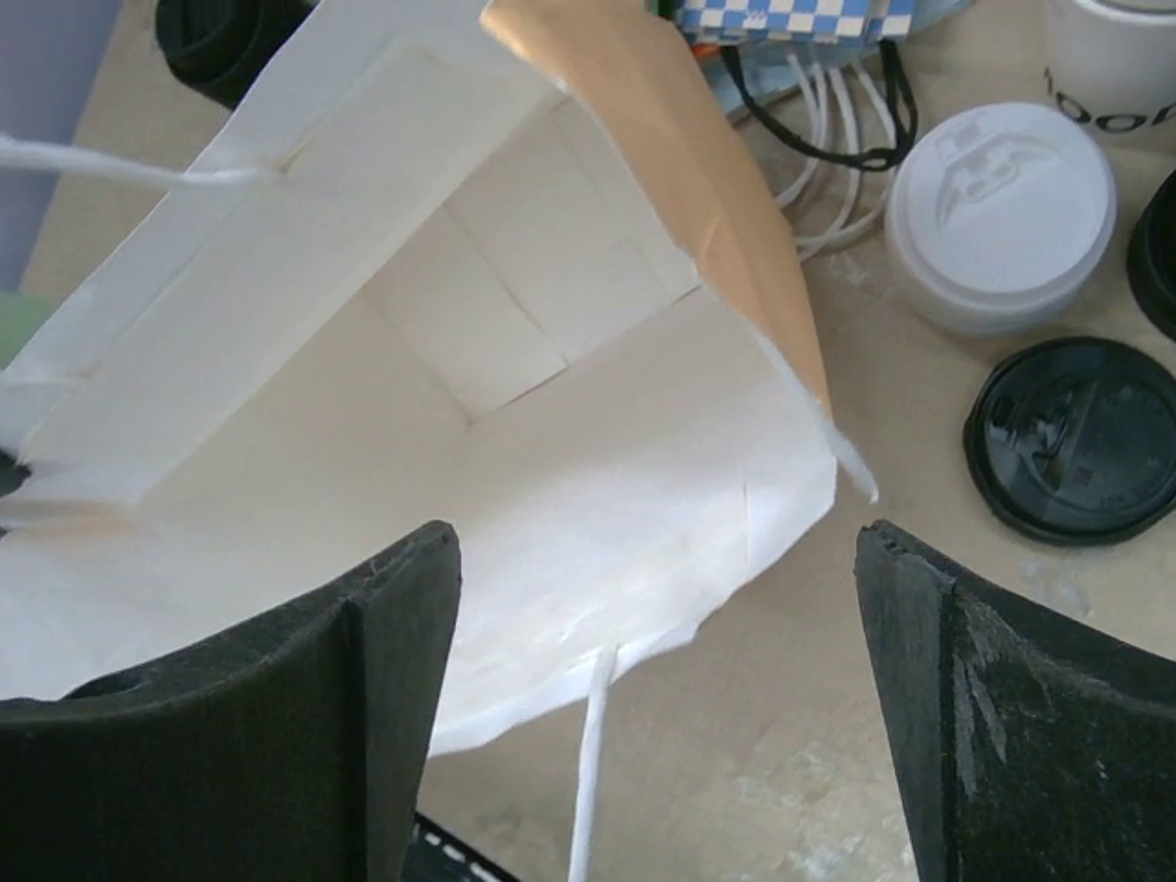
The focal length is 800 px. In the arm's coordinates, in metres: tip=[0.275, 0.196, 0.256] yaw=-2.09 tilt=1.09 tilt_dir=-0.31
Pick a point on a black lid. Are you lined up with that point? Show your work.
Black lid: pixel (1081, 430)
Where the gripper would land if it went straight down: (857, 560)
Gap right in the picture ≈ 0.098 m
Gap up in the picture ≈ 0.052 m
Picture right, in the arm's axes = (cos(yaw), sin(yaw)) = (cos(-2.09), sin(-2.09)) = (-0.496, -0.868)
Picture up, in the arm's axes = (-sin(yaw), cos(yaw)) = (0.868, -0.496)
Move = gap right × picture right + gap up × picture up = 0.098 × (-0.496, -0.868) + 0.052 × (0.868, -0.496) = (-0.003, -0.111) m
Target = tip + move = (0.275, 0.196) + (-0.003, -0.111) = (0.272, 0.085) m
Distance to move = √((-0.003)² + (-0.111)²) = 0.111 m
Lined up (within 0.02 m)? 0.111 ≥ 0.02, so no
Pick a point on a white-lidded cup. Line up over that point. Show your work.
White-lidded cup: pixel (998, 225)
Where the gripper would land if it went straight down: (857, 560)
Gap right in the picture ≈ 0.070 m
Gap up in the picture ≈ 0.134 m
Picture right, in the arm's axes = (cos(yaw), sin(yaw)) = (cos(-2.09), sin(-2.09)) = (-0.496, -0.868)
Picture up, in the arm's axes = (-sin(yaw), cos(yaw)) = (0.868, -0.496)
Move = gap right × picture right + gap up × picture up = 0.070 × (-0.496, -0.868) + 0.134 × (0.868, -0.496) = (0.082, -0.127) m
Target = tip + move = (0.275, 0.196) + (0.082, -0.127) = (0.357, 0.069) m
Distance to move = √(0.082² + (-0.127)²) = 0.151 m
Already lined up (within 0.02 m)? 0.151 ≥ 0.02, so no
